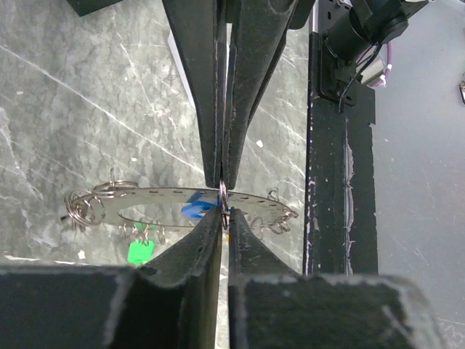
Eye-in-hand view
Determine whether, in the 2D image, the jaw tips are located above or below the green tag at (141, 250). above
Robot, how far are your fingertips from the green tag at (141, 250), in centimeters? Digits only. 21.1
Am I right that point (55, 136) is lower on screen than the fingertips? no
